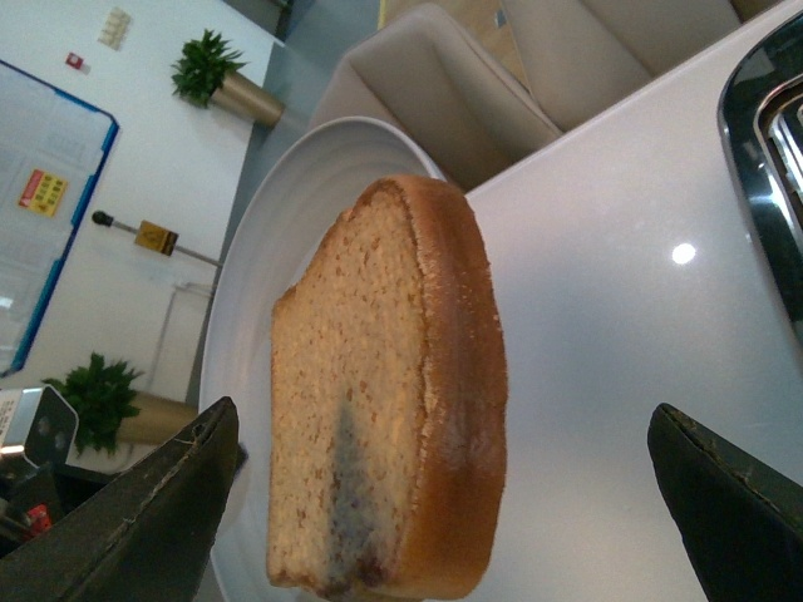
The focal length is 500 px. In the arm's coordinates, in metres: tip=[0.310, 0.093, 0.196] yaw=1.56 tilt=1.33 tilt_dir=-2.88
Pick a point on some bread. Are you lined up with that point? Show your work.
Bread: at (389, 376)
Where the gripper would land, going straight down: (440, 418)
Offset right in the picture ≈ -0.010 m
Offset up in the picture ≈ 0.011 m
Picture right, in the arm's axes = (cos(yaw), sin(yaw)) = (cos(1.56), sin(1.56)) = (0.011, 1.000)
Picture up, in the arm's axes = (-sin(yaw), cos(yaw)) = (-1.000, 0.011)
Move = offset right × picture right + offset up × picture up = -0.010 × (0.011, 1.000) + 0.011 × (-1.000, 0.011) = (-0.011, -0.010) m
Target = tip + move = (0.310, 0.093) + (-0.011, -0.010) = (0.299, 0.083) m
Length of the move = √((-0.011)² + (-0.010)²) = 0.015 m
Lined up (within 0.02 m)? 0.015 < 0.02, so yes
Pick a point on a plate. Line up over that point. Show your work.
Plate: at (319, 178)
Where the gripper would land, going straight down: (440, 418)
Offset right in the picture ≈ -0.069 m
Offset up in the picture ≈ 0.146 m
Picture right, in the arm's axes = (cos(yaw), sin(yaw)) = (cos(1.56), sin(1.56)) = (0.011, 1.000)
Picture up, in the arm's axes = (-sin(yaw), cos(yaw)) = (-1.000, 0.011)
Move = offset right × picture right + offset up × picture up = -0.069 × (0.011, 1.000) + 0.146 × (-1.000, 0.011) = (-0.147, -0.067) m
Target = tip + move = (0.310, 0.093) + (-0.147, -0.067) = (0.163, 0.026) m
Length of the move = √((-0.147)² + (-0.067)²) = 0.162 m
Lined up already (within 0.02 m)? 0.162 ≥ 0.02, so no
